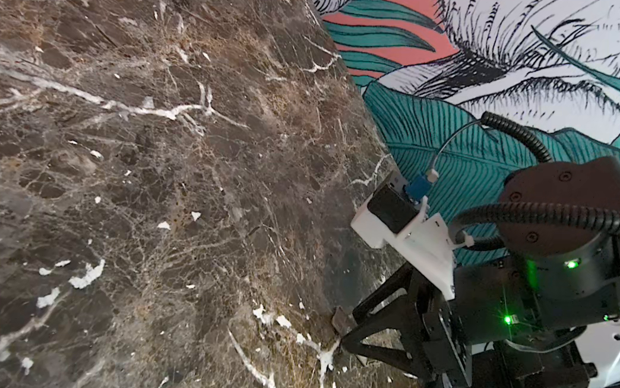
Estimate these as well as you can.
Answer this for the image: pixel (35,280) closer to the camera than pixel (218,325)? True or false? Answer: true
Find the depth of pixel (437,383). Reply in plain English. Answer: In this image, the depth of pixel (437,383) is roughly 408 millimeters.
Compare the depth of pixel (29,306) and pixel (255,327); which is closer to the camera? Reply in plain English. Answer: Depth-wise, of pixel (29,306) and pixel (255,327), the nearer is pixel (29,306).
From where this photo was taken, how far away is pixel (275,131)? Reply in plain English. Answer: The camera sees pixel (275,131) at a depth of 420 millimeters.
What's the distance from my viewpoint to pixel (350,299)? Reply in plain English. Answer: Along the camera's viewing axis, pixel (350,299) is 390 millimeters out.
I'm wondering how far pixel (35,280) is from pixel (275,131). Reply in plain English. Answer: distance from pixel (275,131) to pixel (35,280) is roughly 266 millimeters
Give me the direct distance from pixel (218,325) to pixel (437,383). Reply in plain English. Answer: Pixel (437,383) lies at a distance from pixel (218,325) of about 272 millimeters.
